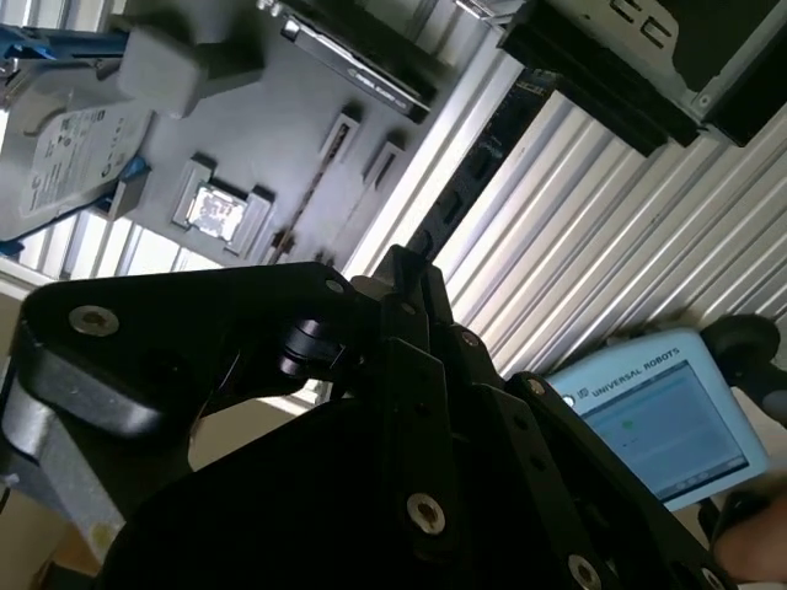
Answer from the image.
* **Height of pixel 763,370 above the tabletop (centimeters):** 4.5
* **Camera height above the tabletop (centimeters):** 36.0
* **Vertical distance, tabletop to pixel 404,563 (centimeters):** 32.5
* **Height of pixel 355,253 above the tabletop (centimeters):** 0.0
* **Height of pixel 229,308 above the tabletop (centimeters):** 28.3
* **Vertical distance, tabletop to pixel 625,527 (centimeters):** 30.6
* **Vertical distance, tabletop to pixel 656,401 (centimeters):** 3.3
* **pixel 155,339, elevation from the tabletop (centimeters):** 29.7
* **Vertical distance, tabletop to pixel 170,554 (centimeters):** 32.6
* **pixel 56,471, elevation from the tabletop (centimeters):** 31.0
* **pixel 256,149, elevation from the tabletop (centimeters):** 0.0
